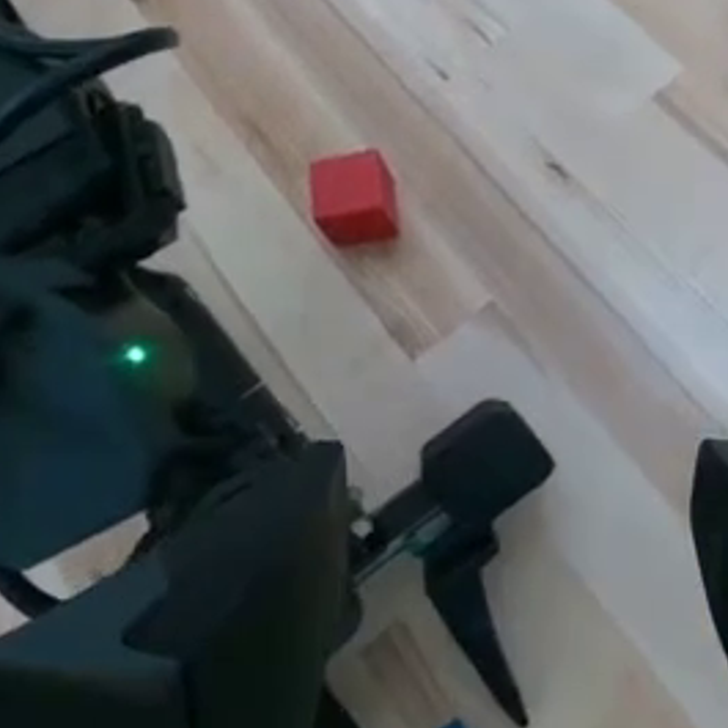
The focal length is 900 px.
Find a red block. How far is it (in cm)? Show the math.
Position in the image: (355, 212)
Edge pixels: (347, 155), (359, 242)
Size in pixels = √((359 - 347)² + (242 - 155)²) = 88 px
Physical size ≈ 3.8 cm
Distance from the camera = focal length × physical size / size in pixels = 900 × 3.8 / 88 = 38.9 cm
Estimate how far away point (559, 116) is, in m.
0.401
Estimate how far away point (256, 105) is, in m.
0.436
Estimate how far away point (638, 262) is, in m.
0.374
